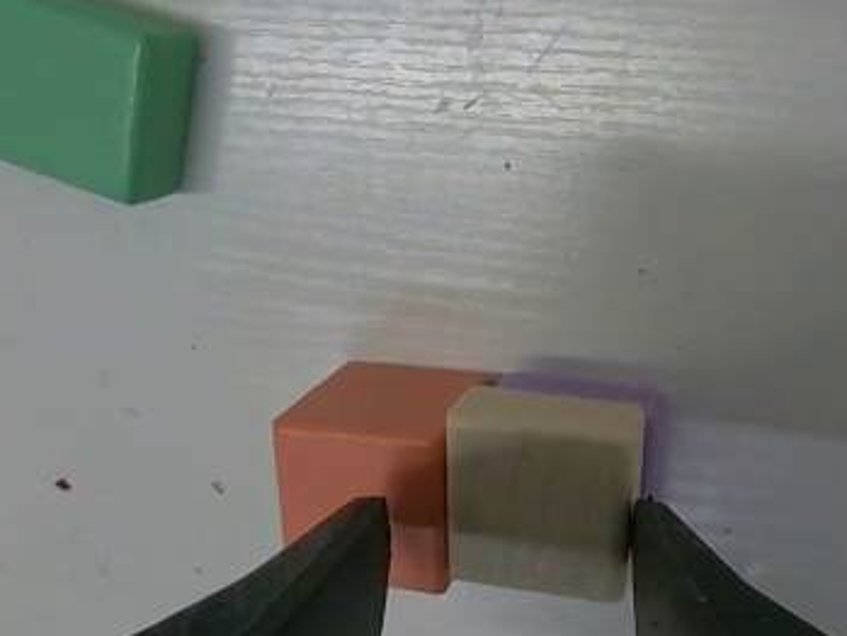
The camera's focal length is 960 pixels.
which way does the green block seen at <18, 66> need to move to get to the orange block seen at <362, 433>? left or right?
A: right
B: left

A

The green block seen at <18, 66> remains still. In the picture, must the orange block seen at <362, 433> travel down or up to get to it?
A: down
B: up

B

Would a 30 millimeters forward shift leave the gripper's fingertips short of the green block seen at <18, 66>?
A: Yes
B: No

A

